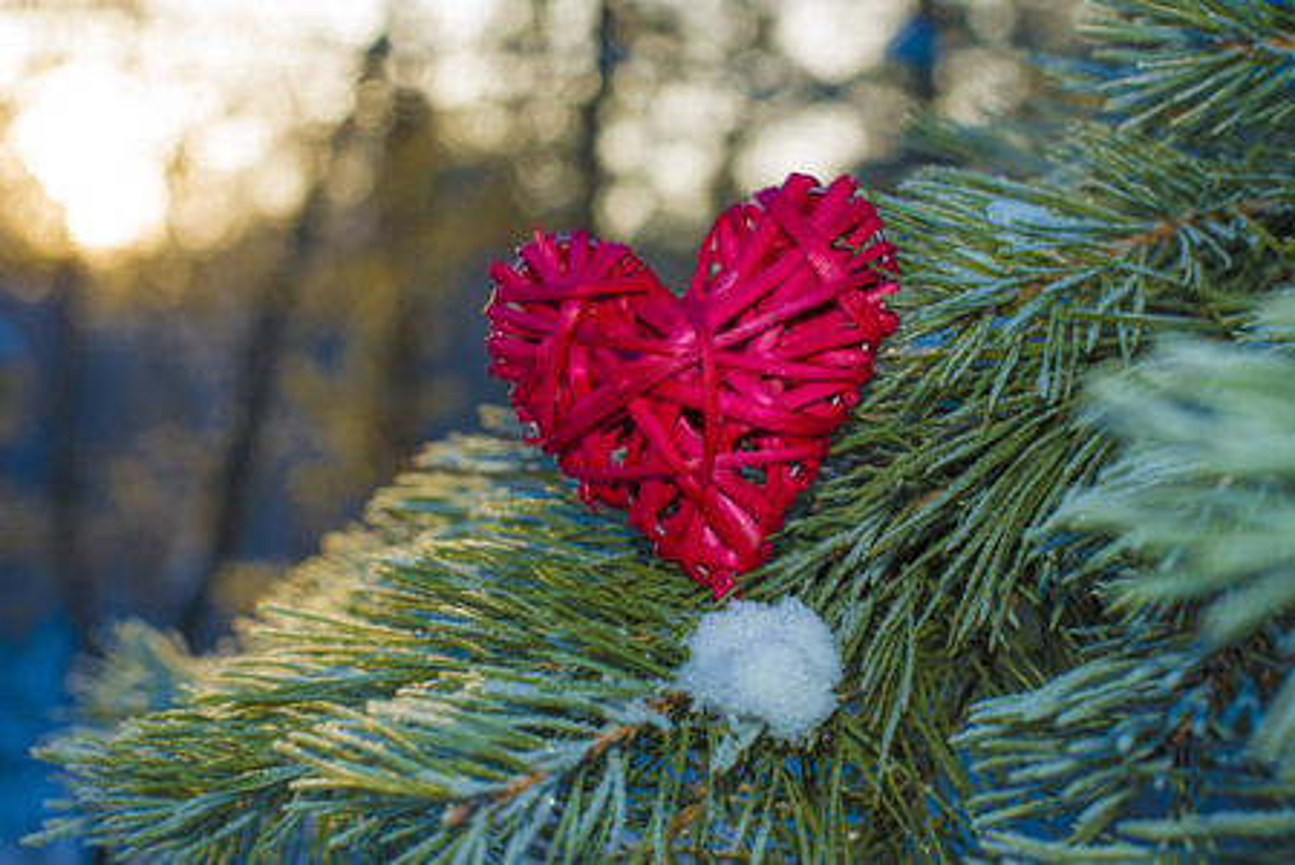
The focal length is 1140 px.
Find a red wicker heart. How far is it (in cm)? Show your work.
Location: (699, 367)
Edge pixels: (543, 451), (892, 263)
Apparent span = sqrt((892 - 543)^2 + (451 - 263)^2) = 396 px
Real span: about 8.0 cm
Distance = focal length * real span / apparent span = 1140 * 8.0 / 396 = 23.0 cm
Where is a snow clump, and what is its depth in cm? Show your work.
Location: (765, 667)
Edge pixels: (684, 644), (837, 684)
Apparent span = sqrt((837 - 684)^2 + (684 - 644)^2) = 158 px
Real span: about 2.9 cm
Distance = focal length * real span / apparent span = 1140 * 2.9 / 158 = 20.9 cm
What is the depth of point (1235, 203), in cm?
25.0
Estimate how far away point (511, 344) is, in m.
0.242
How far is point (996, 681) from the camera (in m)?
0.246
